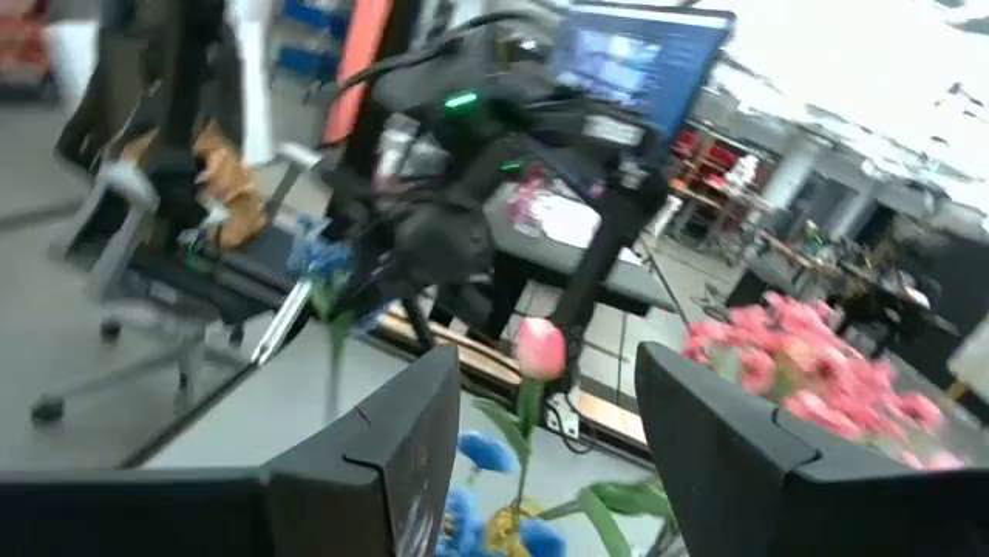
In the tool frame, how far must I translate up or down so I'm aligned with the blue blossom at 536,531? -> 128 millimetres down
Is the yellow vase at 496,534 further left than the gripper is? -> Yes
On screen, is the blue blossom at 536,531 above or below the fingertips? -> Below
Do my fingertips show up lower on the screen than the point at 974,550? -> No
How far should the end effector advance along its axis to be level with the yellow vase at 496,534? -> 257 millimetres
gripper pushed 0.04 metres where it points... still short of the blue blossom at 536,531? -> Yes
